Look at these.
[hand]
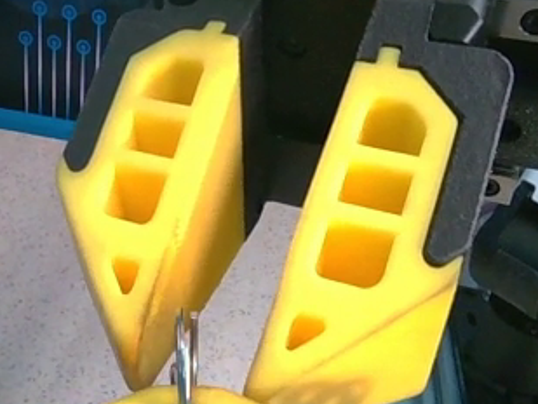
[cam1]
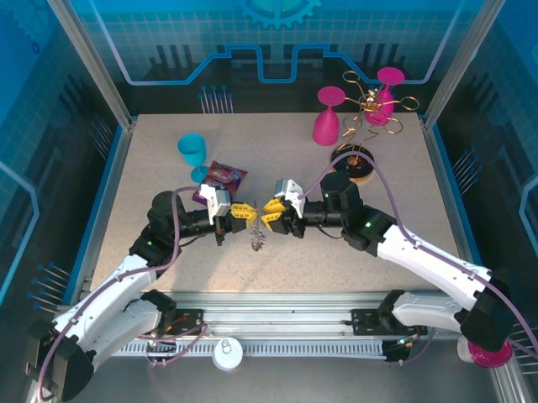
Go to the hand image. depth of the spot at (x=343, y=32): 141 mm
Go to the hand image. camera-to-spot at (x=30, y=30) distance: 770 mm
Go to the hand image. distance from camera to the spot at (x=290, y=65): 149 mm
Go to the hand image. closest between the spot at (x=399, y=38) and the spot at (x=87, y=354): the spot at (x=399, y=38)
